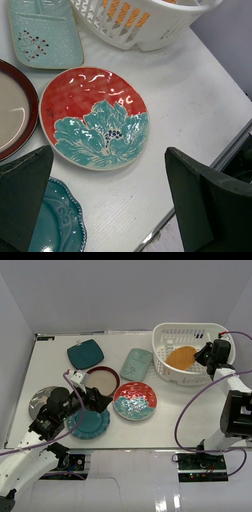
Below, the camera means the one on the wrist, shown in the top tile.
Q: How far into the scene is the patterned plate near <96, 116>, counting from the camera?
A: Around 40.2 centimeters.
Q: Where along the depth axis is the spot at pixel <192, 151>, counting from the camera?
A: Around 48.4 centimeters.
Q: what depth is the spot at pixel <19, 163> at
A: Around 10.3 centimeters.
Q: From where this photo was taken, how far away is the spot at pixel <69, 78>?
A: Around 39.6 centimeters.
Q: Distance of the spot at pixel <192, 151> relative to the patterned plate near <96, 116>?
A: Around 24.1 centimeters.
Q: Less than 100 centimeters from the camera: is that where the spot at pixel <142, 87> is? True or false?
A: True.
